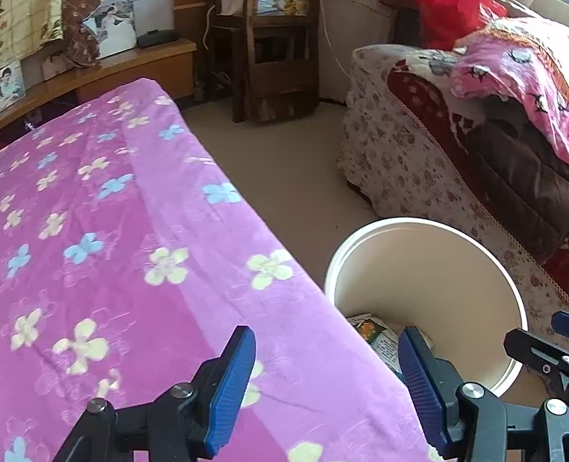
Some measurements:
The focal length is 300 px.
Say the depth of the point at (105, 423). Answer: About 5.9 cm from the camera.
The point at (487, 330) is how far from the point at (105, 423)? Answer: I get 45.2 cm.
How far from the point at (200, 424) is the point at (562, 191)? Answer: About 60.8 cm.
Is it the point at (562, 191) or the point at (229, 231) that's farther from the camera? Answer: The point at (562, 191) is further away.
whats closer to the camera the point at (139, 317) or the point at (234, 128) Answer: That would be the point at (139, 317).
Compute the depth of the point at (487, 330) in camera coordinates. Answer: 34.4 cm or so.
